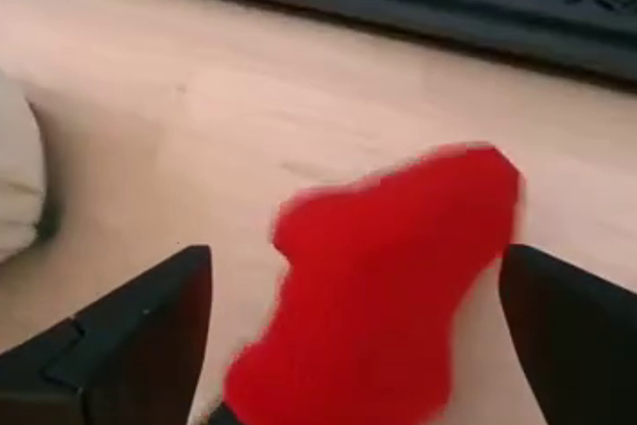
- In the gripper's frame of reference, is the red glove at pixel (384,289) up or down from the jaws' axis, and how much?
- You'd move 3.0 centimeters down.
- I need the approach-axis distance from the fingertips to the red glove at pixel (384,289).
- 4.1 centimeters ahead.
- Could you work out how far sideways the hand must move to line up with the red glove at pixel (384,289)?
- 1.3 centimeters right, roughly.
